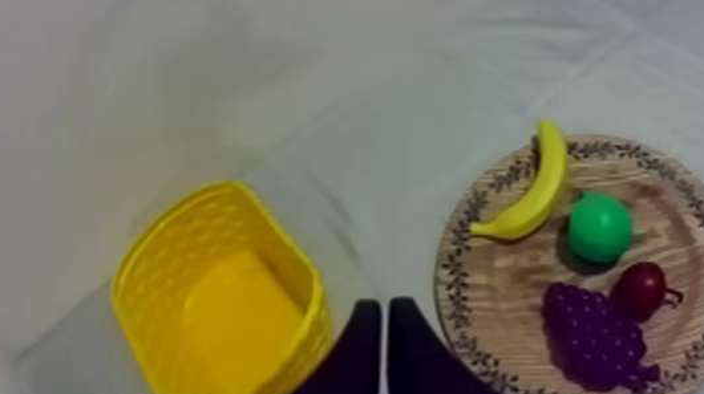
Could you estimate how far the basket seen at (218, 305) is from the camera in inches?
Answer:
22.9in
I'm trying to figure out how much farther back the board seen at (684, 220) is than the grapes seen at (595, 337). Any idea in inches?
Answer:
2.7in
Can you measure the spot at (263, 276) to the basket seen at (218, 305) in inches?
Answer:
2.6in
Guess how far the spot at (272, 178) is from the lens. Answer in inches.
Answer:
26.4in
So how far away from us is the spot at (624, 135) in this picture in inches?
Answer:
21.5in
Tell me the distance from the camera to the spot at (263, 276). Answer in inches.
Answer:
23.1in
